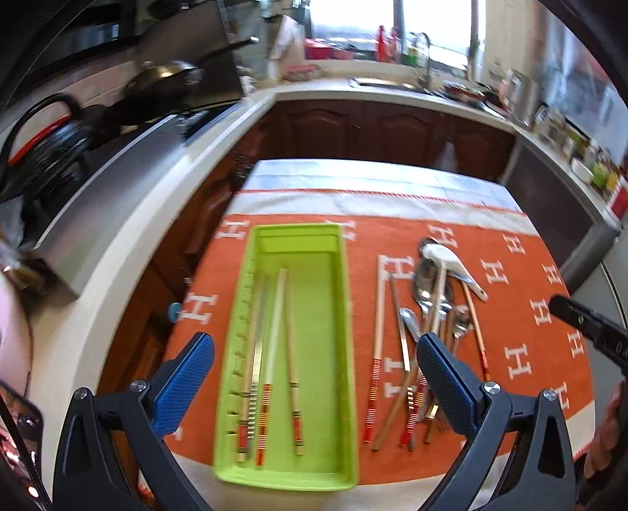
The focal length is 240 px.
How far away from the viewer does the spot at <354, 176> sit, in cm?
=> Somewhere near 47.9 cm.
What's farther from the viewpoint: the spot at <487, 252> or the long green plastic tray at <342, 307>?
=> The farther one is the spot at <487, 252>.
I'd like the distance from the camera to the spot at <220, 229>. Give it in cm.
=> It's about 38.2 cm away.
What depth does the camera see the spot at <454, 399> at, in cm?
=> 6.6 cm or so.
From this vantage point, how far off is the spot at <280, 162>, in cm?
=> It's 53.8 cm away.
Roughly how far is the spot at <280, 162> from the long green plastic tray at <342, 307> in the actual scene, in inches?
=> It's about 16.6 in.
